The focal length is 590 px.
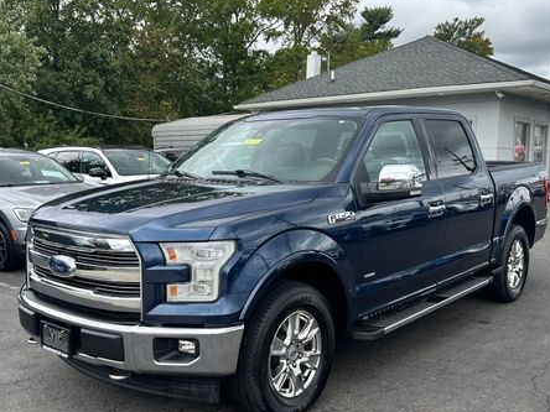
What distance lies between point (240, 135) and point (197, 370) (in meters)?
2.30

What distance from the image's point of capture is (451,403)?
3.80 m

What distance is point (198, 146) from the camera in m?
5.12

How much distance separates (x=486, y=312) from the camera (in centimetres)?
596

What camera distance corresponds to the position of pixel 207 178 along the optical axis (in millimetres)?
4378

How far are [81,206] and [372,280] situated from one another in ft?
6.48

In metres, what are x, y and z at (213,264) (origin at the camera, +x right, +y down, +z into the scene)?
(-0.32, 0.31, 3.09)

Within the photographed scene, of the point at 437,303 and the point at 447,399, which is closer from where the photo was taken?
the point at 447,399

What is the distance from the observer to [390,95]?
63.8 feet

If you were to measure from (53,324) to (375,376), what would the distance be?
7.34 ft

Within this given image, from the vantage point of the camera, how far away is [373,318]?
4202 millimetres

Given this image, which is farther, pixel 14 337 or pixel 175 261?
pixel 14 337

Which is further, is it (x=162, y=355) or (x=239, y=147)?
(x=239, y=147)

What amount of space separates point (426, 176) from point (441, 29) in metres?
58.2

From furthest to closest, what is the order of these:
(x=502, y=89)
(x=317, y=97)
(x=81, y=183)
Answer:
(x=317, y=97)
(x=502, y=89)
(x=81, y=183)

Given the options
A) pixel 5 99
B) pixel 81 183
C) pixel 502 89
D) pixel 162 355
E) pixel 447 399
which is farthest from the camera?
pixel 5 99

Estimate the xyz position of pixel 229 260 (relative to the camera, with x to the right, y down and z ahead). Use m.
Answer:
(-0.24, 0.29, 3.12)

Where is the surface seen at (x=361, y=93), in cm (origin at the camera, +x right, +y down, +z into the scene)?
(283, -372, 1998)

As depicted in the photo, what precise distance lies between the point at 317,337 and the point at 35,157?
6973 millimetres

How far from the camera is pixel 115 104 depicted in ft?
115

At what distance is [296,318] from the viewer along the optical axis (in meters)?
3.53

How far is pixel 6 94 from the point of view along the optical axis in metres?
27.7

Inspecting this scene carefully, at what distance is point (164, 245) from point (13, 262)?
5.21 meters
